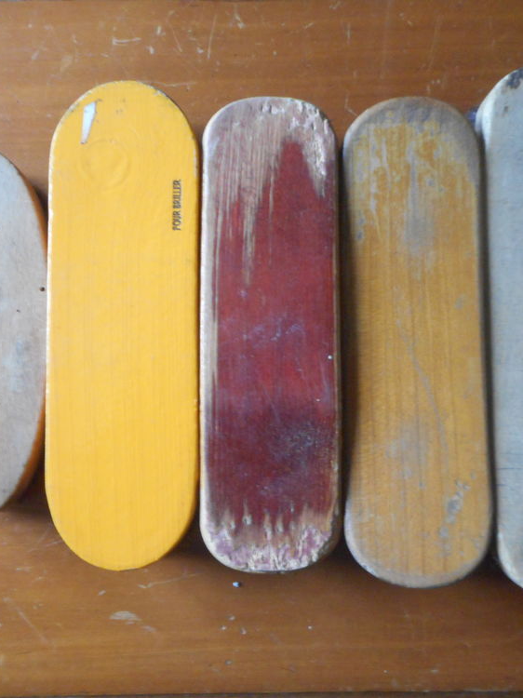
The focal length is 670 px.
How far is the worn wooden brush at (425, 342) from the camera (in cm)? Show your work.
Edge pixels: (413, 97), (419, 588)
Physical size across the line of sight: about 18.9 cm
Size in pixels = sqrt((419 - 413)^2 + (588 - 97)^2) = 491 px
Depth = focal length * physical size / size in pixels = 670 * 18.9 / 491 = 25.8 cm
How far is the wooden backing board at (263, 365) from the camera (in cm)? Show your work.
Edge pixels: (269, 96), (266, 574)
Physical size across the line of sight: about 18.5 cm
Size in pixels = sqrt((269 - 266)^2 + (574 - 96)^2) = 478 px
Depth = focal length * physical size / size in pixels = 670 * 18.5 / 478 = 25.9 cm
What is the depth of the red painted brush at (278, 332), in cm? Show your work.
Edge pixels: (272, 96), (269, 572)
Physical size across the line of sight: about 18.4 cm
Size in pixels = sqrt((272 - 269)^2 + (572 - 96)^2) = 476 px
Depth = focal length * physical size / size in pixels = 670 * 18.4 / 476 = 25.9 cm
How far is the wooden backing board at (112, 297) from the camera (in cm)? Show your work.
Edge pixels: (121, 80), (121, 569)
Physical size across the line of sight: about 18.8 cm
Size in pixels = 569 - 80 = 489 px
Depth = focal length * physical size / size in pixels = 670 * 18.8 / 489 = 25.8 cm
